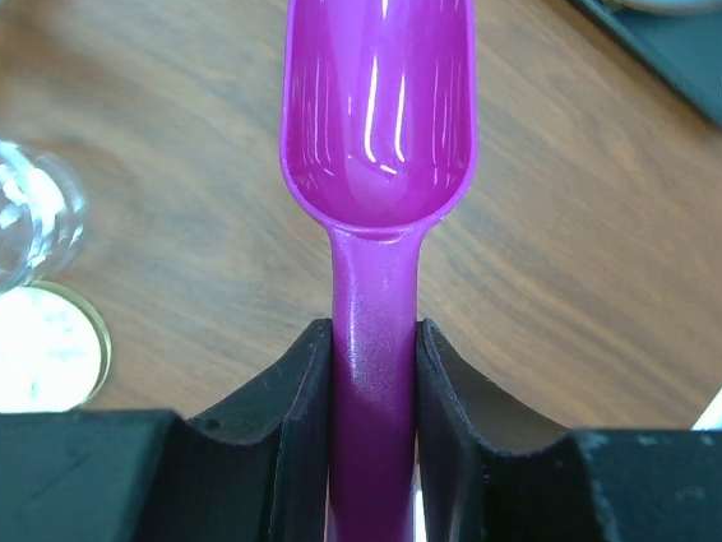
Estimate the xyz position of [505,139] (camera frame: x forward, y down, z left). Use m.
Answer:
(0.314, -0.083, -0.092)

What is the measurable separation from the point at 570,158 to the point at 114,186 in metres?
0.282

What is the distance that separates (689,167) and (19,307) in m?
0.432

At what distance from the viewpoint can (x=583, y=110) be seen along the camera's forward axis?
0.315m

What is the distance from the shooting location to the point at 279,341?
12.70 inches

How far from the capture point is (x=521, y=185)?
0.320 m

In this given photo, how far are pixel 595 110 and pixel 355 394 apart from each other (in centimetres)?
28.2

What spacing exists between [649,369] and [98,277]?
0.375m

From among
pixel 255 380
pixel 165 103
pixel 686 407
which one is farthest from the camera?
pixel 686 407

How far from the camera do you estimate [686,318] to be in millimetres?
349

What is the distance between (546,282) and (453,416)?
0.280 meters

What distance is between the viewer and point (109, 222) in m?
0.299

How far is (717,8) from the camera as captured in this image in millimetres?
308

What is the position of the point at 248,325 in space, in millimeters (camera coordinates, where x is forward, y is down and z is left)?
(319, 34, 71)

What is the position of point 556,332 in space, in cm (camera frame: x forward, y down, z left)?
(34.1, 4.2, -13.5)

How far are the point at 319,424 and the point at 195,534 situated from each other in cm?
5.4

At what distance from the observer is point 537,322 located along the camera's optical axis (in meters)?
0.338

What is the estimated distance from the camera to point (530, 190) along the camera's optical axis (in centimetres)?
32.1

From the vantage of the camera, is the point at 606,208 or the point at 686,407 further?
the point at 686,407

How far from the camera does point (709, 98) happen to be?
0.318 meters

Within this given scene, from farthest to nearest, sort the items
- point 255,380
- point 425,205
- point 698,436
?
point 425,205, point 255,380, point 698,436

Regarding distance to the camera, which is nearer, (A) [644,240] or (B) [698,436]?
(B) [698,436]

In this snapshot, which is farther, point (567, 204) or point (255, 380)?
point (567, 204)
